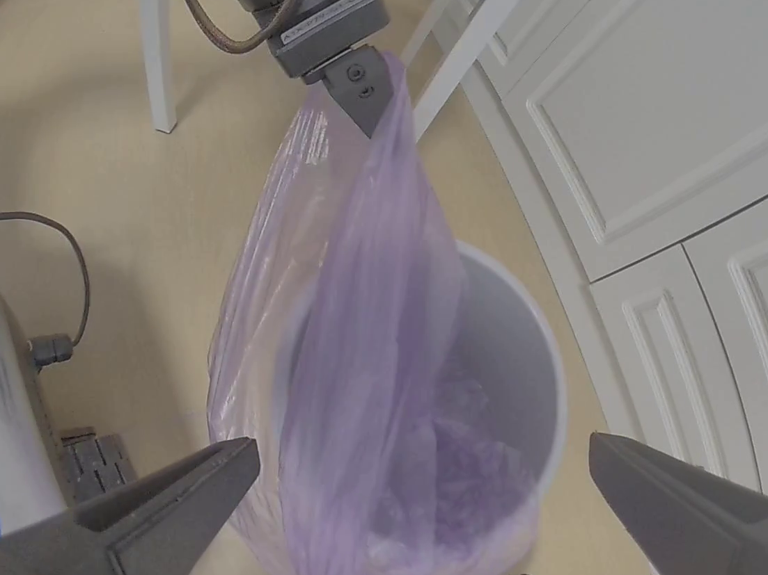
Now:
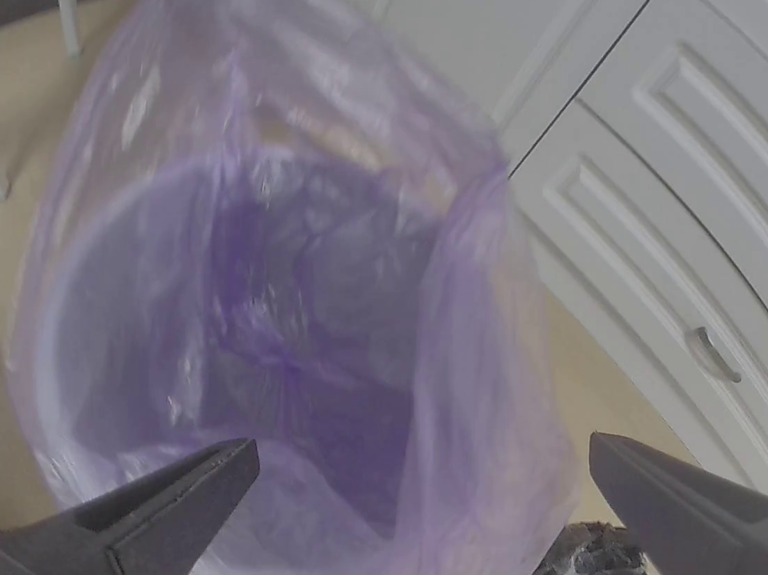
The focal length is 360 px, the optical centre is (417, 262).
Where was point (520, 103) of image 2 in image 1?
[633, 225]
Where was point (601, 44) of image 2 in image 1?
[720, 211]
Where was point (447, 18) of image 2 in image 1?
[600, 126]
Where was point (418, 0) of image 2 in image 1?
[581, 98]
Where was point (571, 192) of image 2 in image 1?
[645, 315]
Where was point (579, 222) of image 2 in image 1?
[641, 341]
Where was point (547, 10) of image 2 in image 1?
[688, 161]
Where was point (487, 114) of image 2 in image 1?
[602, 221]
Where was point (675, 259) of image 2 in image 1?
[705, 404]
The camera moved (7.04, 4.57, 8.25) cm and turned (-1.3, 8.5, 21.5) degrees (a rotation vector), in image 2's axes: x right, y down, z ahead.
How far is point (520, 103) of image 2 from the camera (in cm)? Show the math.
Match in image 1: (633, 225)
Lens distortion: too large to triangulate
Depth by eye ≈ 45.8 cm
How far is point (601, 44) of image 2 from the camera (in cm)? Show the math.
Match in image 1: (720, 211)
Lens distortion: too large to triangulate
Depth by eye ≈ 35.0 cm
